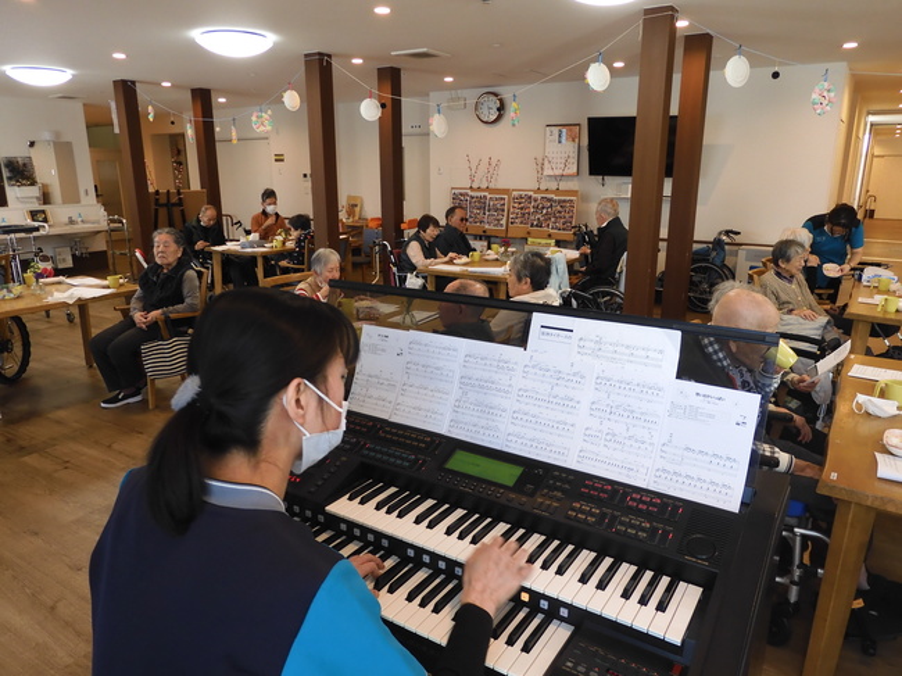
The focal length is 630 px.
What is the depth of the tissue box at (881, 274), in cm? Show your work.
Opposite edges: (861, 279), (898, 278)
True size ≈ 29.5 cm
Size in pixels = sqrt((898 - 861)^2 + (279 - 278)^2) = 37 px
Distance from the camera = focal length * true size / size in pixels = 630 * 29.5 / 37 = 502.3 cm
